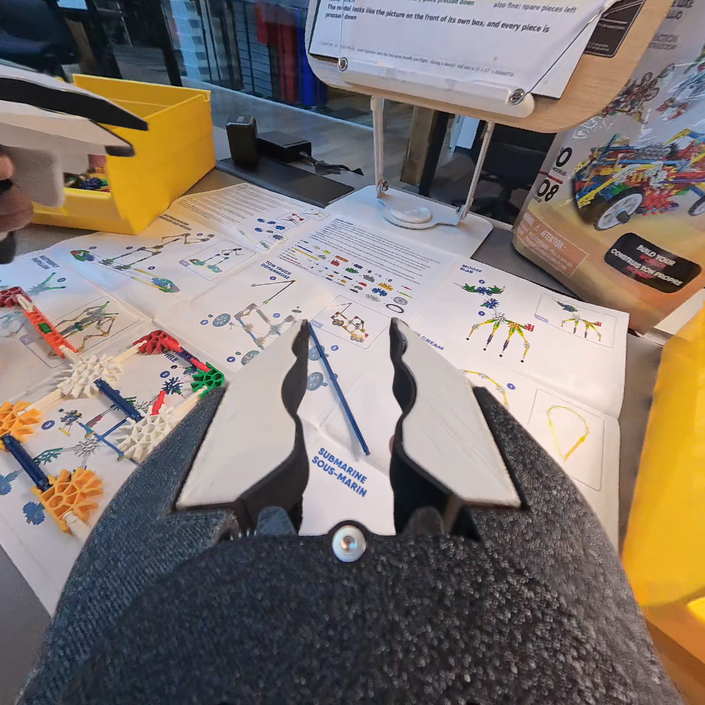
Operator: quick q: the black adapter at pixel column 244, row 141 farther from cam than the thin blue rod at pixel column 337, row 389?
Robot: yes
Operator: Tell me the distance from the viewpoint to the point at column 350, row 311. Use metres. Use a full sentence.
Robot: The point at column 350, row 311 is at a depth of 0.298 metres.
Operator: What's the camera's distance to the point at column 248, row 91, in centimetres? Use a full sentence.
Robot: The depth of the point at column 248, row 91 is 443.5 centimetres.
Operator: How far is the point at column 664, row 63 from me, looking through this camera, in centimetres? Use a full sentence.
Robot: The camera is separated from the point at column 664, row 63 by 27.0 centimetres.
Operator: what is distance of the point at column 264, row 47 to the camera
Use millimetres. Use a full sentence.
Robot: Looking through the camera, the point at column 264, row 47 is about 3947 millimetres away.
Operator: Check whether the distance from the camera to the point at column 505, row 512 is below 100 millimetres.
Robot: yes
